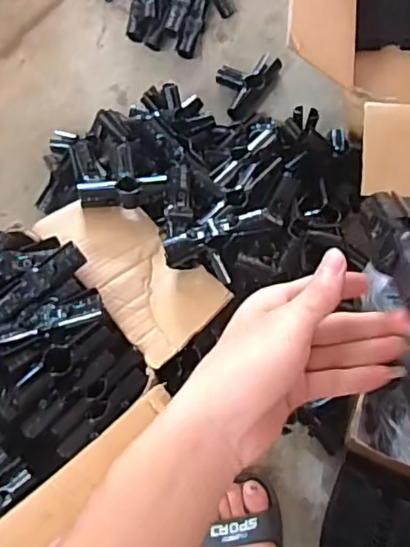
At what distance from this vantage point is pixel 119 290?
74.7 centimetres

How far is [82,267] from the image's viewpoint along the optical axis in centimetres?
74.9

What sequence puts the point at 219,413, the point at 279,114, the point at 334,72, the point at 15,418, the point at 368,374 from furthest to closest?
the point at 279,114
the point at 334,72
the point at 15,418
the point at 368,374
the point at 219,413

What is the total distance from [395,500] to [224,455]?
50.7 centimetres

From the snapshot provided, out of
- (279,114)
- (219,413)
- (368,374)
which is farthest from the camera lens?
(279,114)

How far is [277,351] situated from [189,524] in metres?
0.102

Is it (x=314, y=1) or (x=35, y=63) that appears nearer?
(x=314, y=1)

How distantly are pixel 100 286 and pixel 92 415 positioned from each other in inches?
6.44

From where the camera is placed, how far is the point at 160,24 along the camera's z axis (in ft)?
3.416

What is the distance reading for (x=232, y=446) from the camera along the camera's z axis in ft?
0.979

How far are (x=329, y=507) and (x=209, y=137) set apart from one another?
0.564 metres

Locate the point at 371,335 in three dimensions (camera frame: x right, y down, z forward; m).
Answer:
(0.105, 0.039, 0.352)

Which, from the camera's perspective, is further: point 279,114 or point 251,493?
point 279,114

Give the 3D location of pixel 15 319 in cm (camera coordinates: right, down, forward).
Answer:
(-22.3, 5.6, 69.9)

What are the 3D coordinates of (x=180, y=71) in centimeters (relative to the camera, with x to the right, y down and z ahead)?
(-4.3, -36.0, 104.1)

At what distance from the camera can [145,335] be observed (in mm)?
721

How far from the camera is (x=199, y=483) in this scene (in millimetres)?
295

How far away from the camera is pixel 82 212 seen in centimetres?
79.5

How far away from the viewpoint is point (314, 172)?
0.861 m

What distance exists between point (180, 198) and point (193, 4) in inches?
19.37

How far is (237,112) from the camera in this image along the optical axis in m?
0.970

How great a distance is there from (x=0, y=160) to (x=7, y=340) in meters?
0.422

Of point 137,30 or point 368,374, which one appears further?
point 137,30
